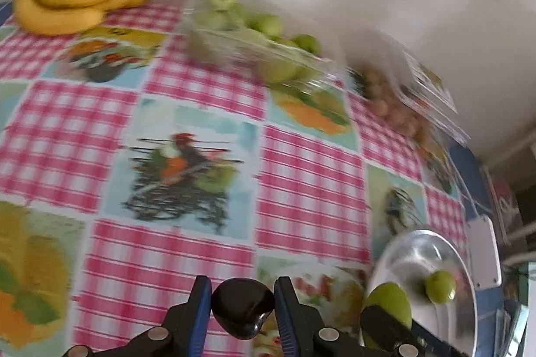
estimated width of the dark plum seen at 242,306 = 28 millimeters
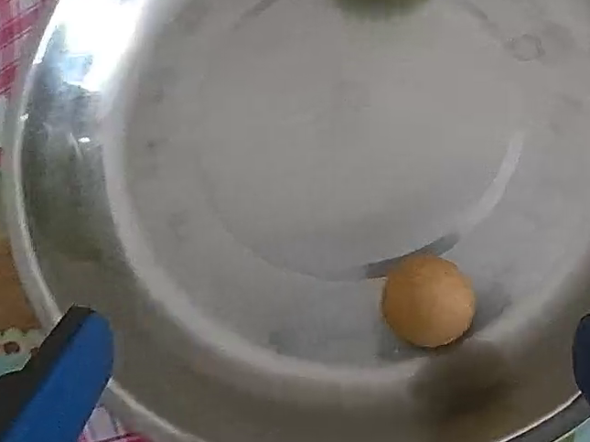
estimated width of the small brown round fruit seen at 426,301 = 26 millimeters
